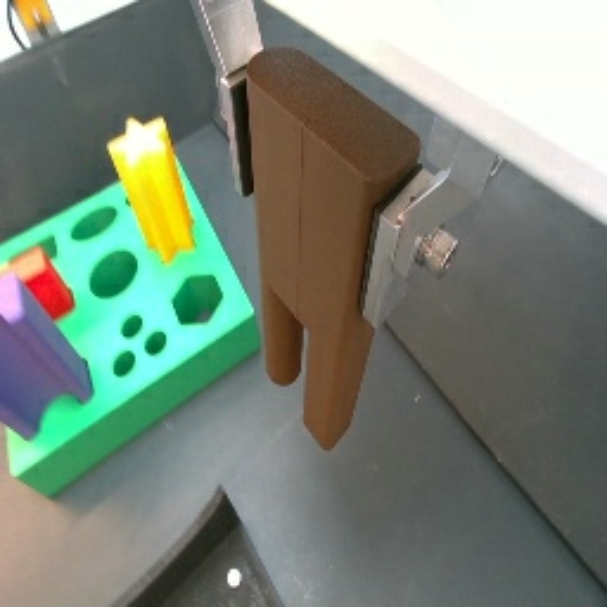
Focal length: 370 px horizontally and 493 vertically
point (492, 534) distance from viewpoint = 31.2cm
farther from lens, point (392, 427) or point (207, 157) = point (207, 157)
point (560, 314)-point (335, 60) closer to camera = point (560, 314)
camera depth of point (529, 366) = 31.5cm
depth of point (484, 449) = 34.5cm
